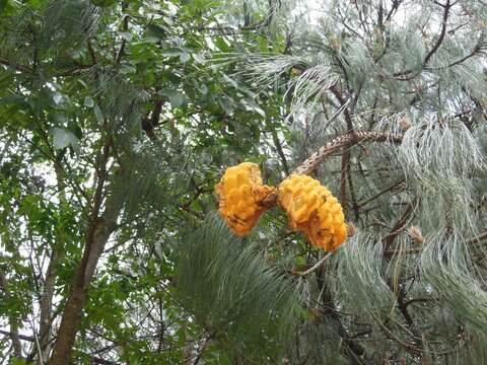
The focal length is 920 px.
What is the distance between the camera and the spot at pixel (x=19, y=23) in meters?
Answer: Depth: 1.81 m.
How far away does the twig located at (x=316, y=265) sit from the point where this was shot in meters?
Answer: Estimated at 1.69 m.
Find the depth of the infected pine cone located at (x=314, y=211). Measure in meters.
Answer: About 1.50 m.
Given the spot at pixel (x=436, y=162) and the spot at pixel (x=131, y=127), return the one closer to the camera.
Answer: It's the spot at pixel (x=436, y=162).
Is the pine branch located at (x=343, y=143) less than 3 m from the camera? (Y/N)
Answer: Y
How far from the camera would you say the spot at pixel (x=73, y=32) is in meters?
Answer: Roughly 1.81 m from the viewpoint.
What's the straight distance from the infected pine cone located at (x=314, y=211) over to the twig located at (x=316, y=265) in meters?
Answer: It's about 0.22 m.
